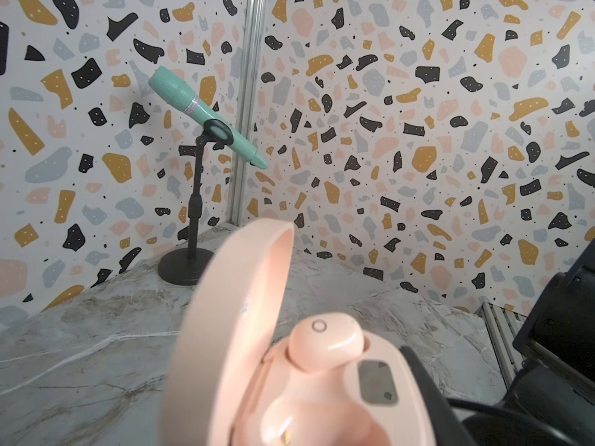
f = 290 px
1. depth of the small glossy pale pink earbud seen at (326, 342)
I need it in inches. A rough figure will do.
Depth: 3 in.
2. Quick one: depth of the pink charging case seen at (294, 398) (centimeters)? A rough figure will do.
Looks like 7 cm.
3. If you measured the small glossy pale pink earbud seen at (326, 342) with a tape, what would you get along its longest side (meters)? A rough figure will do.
Estimated 0.02 m.
